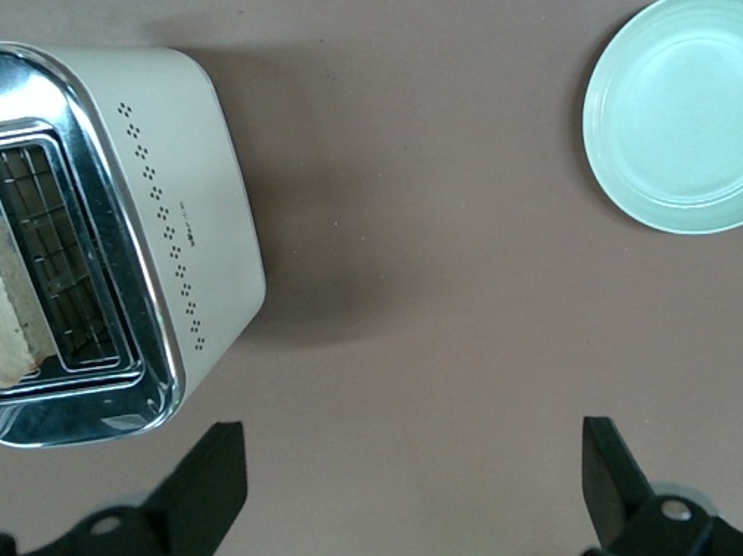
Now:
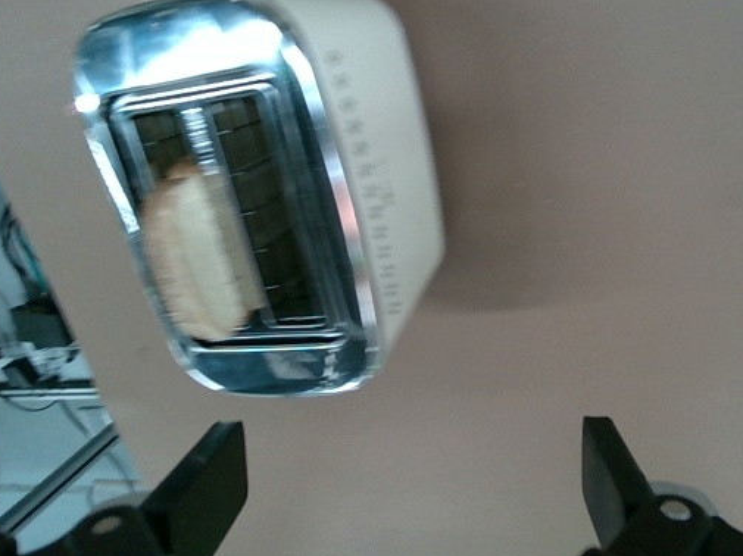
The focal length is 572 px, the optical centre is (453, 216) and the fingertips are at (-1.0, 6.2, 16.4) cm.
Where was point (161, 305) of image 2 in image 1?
out of view
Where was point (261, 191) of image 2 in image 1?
[55, 238]
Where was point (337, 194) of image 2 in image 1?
[125, 237]
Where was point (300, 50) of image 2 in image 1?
[80, 104]
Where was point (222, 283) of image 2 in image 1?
[3, 331]
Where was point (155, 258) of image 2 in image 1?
out of view
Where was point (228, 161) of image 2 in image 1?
[9, 209]
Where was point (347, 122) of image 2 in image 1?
[135, 170]
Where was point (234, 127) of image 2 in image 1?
[21, 175]
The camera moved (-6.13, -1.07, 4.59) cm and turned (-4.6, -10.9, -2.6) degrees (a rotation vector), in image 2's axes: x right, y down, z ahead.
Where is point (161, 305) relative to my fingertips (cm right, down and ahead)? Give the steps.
In image 1: out of view, so can't triangulate
Depth by eye ~ 34.6 cm
Right of the camera ~ -17.9 cm
Down from the camera ~ 5.4 cm
From the fingertips = (right, down, depth) - fingertips = (-17.9, 5.4, 34.6) - (-1.0, 6.2, 16.4) = (-16.9, -0.8, 18.2) cm
Between the fingers? no
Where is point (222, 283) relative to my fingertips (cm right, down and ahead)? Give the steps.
In image 1: (3, 331)
Lens distortion: small
Without the rotation = (3, 331) rotated by (4.6, 10.9, 2.6) degrees = (158, 258)
Shift in x = 158 - 222 = -64 px
Pixels from centre = 158 - 453 = -295 px
Depth = (focal length * move right - pixels from centre * move ahead) / shift = (572 * (-6.13) - (-295) * 4.59) / (-64) = (-3506.36 - (-1354.05)) / (-64) = -2152.31 / (-64) = 33.6 cm
Right of the camera ~ -13.7 cm
Down from the camera ~ 4.0 cm
From the fingertips = (right, down, depth) - fingertips = (-13.7, 4.0, 33.6) - (-1.0, 6.2, 16.4) = (-12.7, -2.2, 17.2) cm
Between the fingers? no
